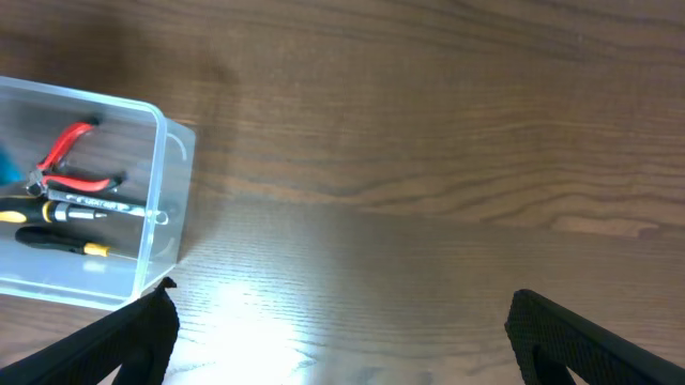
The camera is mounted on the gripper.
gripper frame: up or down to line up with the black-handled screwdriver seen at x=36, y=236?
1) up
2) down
2) down
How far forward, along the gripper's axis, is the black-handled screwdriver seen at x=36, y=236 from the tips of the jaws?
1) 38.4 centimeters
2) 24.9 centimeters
2) 24.9 centimeters
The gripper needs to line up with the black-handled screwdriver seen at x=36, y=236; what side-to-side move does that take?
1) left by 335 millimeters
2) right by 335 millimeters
1) left by 335 millimeters
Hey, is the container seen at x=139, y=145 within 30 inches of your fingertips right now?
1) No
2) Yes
2) Yes
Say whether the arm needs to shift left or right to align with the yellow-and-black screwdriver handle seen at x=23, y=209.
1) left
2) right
1) left
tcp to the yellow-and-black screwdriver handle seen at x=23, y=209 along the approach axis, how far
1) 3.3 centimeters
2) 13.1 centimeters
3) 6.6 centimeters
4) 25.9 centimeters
4) 25.9 centimeters
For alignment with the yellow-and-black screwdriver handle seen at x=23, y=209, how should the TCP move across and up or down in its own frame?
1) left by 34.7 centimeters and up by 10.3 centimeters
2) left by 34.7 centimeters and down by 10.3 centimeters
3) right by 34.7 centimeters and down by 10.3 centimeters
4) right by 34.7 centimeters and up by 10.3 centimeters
2) left by 34.7 centimeters and down by 10.3 centimeters
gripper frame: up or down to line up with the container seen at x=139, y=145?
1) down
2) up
1) down
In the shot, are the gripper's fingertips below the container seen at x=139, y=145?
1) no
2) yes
2) yes
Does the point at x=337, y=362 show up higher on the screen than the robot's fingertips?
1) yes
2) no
2) no
